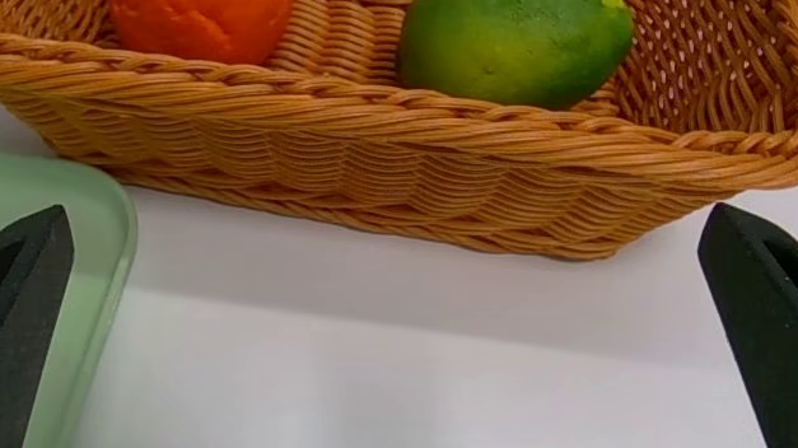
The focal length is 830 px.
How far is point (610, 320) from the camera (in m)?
0.312
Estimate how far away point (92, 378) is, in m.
0.275
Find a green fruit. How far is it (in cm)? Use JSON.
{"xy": [517, 28], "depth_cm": 29.1}
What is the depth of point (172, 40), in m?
0.308
